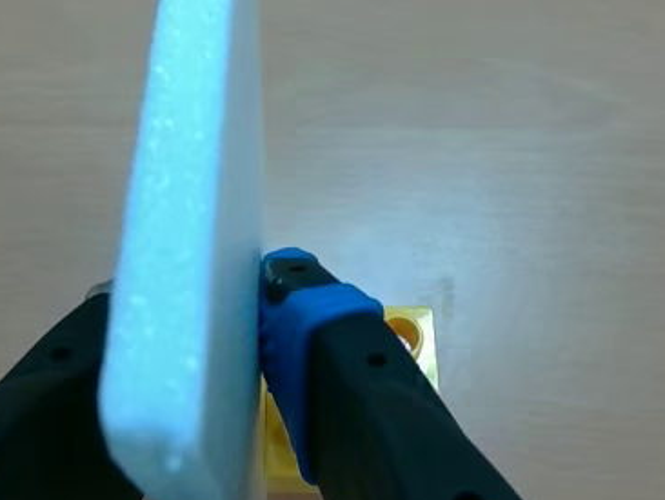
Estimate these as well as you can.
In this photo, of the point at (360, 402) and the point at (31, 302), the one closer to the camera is the point at (360, 402).
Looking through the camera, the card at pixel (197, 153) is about 2.6 inches away.
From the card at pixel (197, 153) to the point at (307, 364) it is 1.8 inches.
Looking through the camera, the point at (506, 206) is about 7.9 inches away.
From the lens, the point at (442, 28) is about 8.8 inches away.
